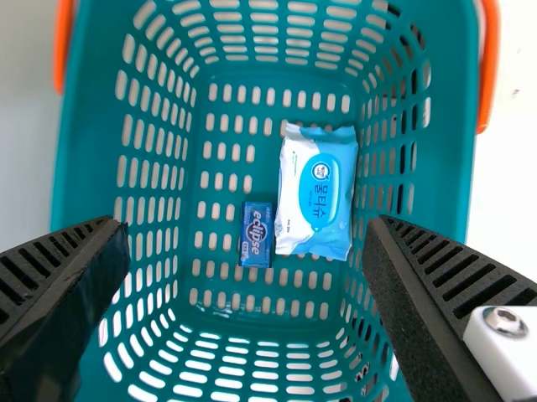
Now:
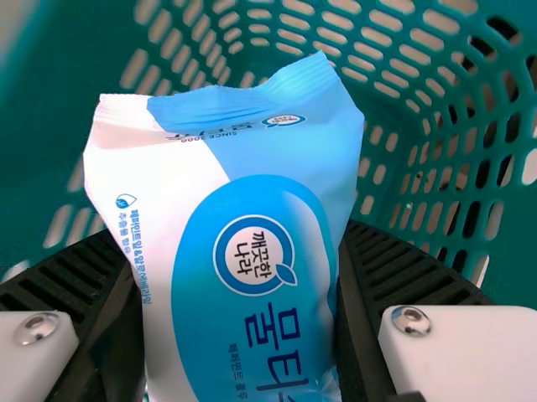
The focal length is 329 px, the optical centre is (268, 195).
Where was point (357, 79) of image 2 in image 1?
[301, 64]
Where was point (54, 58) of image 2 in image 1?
[79, 154]
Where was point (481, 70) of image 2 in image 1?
[386, 38]
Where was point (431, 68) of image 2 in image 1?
[352, 42]
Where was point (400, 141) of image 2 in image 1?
[353, 102]
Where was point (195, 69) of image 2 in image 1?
[169, 105]
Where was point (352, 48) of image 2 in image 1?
[286, 43]
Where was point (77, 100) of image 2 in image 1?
[100, 171]
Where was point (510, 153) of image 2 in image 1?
[415, 104]
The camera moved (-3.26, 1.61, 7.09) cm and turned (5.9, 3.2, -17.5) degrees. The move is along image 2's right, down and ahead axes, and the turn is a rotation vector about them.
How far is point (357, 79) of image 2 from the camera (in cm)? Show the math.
Match in image 1: (301, 64)
Lens distortion: small
Without the rotation = (301, 64) rotated by (-5.9, -3.2, 17.5) degrees = (313, 115)
Disparity in x = 313 - 357 = -44 px
Pixels from centre = 313 - 268 = 45 px
Depth = (focal length × move right - pixels from centre × move ahead) / disparity = (329 × (-3.26) - 45 × 7.09) / (-44) = (-1072.54 - 319.05) / (-44) = -1391.59 / (-44) = 31.6 cm
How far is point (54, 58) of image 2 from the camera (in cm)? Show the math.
Match in image 1: (79, 154)
Lens distortion: small
Without the rotation = (79, 154) rotated by (-5.9, -3.2, 17.5) degrees = (74, 128)
Disparity in y = 128 - 58 = 70 px
Pixels from centre = 128 - 195 = -67 px
Depth = (focal length × move down - pixels from centre × move ahead) / disparity = (329 × 1.61 - (-67) × 7.09) / 70 = (529.69 - (-475.03)) / 70 = 1004.72 / 70 = 14.4 cm
